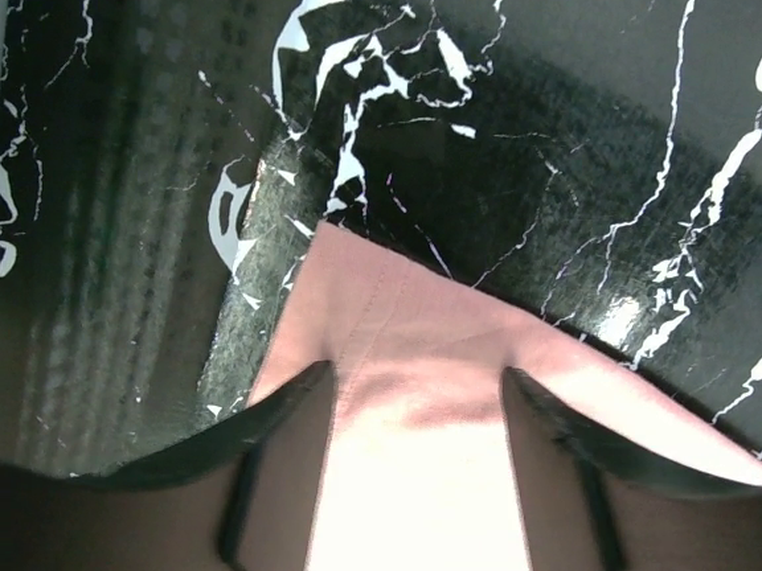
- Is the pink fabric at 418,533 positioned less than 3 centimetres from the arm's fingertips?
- nope
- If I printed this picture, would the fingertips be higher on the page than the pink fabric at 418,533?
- yep
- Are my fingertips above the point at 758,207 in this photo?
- nope
